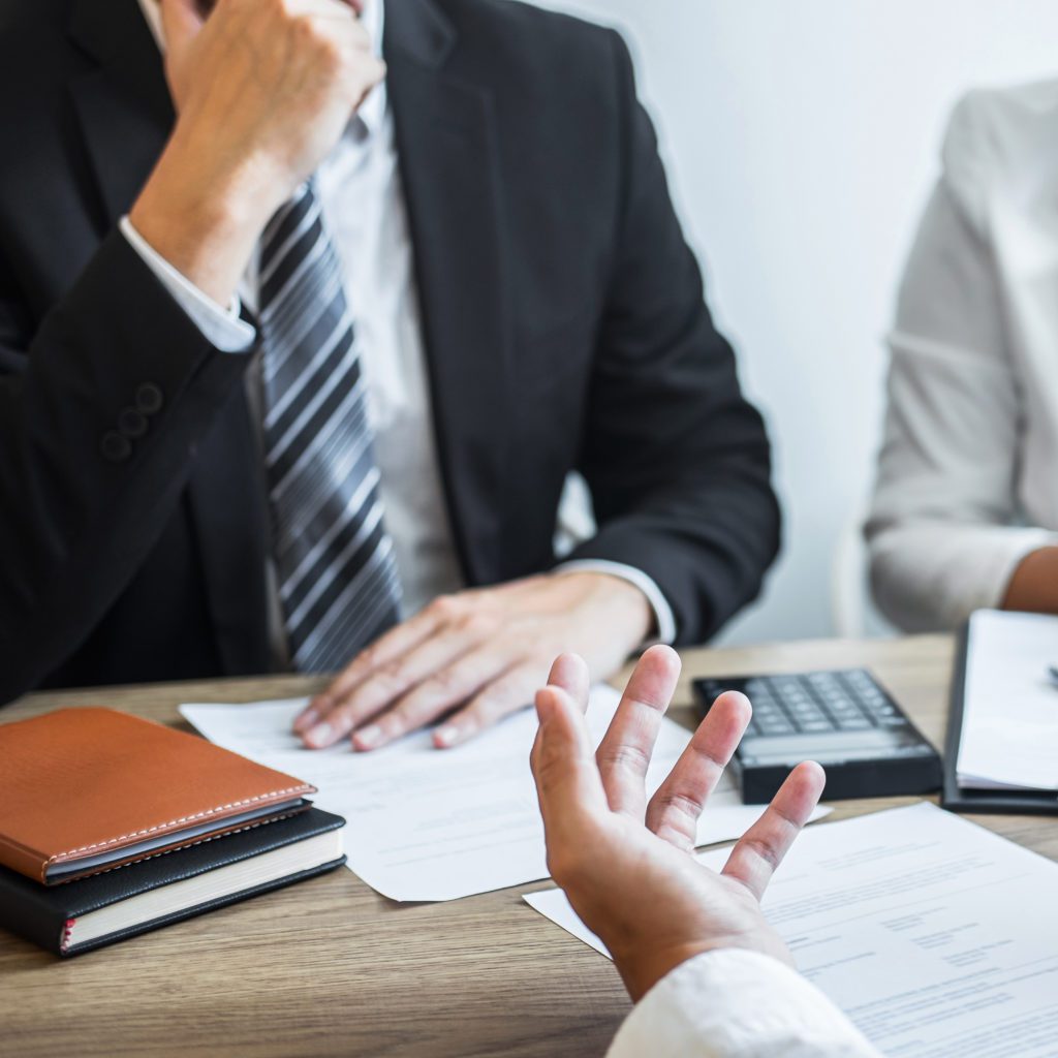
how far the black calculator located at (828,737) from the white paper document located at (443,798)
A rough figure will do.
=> 8 in.
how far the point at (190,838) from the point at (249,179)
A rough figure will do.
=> 17 in.
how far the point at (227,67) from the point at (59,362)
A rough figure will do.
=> 8 in.
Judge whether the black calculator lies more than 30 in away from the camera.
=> Yes.
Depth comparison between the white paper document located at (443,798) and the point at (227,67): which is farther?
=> The point at (227,67).
